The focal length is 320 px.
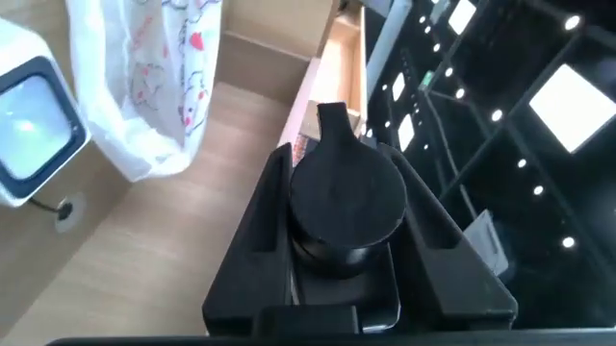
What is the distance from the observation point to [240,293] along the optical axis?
6.8 centimetres

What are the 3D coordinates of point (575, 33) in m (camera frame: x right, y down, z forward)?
(2.769, -1.425, 3.215)

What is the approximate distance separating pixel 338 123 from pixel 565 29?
4528mm

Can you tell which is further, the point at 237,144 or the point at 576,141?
the point at 576,141

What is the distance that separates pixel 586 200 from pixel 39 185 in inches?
135.48

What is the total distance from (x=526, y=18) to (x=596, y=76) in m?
1.464

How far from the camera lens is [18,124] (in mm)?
232

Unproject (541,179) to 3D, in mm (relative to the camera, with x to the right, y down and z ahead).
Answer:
(2269, 77, 3009)

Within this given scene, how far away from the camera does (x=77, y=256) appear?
17.67 inches

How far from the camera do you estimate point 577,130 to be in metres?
2.793

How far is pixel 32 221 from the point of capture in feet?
1.181

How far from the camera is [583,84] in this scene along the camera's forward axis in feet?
9.426

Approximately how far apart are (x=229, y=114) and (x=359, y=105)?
42.4cm

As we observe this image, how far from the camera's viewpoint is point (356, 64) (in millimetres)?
1327

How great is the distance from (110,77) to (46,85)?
179 mm

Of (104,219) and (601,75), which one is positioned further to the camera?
(601,75)

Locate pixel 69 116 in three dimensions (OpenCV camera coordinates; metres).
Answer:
(-0.210, -0.049, 0.278)

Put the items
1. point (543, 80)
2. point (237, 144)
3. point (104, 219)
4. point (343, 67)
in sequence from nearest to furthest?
point (104, 219)
point (237, 144)
point (343, 67)
point (543, 80)

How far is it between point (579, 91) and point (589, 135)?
48.1cm

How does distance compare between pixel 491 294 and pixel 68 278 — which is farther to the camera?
pixel 68 278

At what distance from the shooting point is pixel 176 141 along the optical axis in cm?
48.6

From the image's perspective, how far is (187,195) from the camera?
585 millimetres

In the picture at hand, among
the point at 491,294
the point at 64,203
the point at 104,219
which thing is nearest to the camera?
the point at 491,294
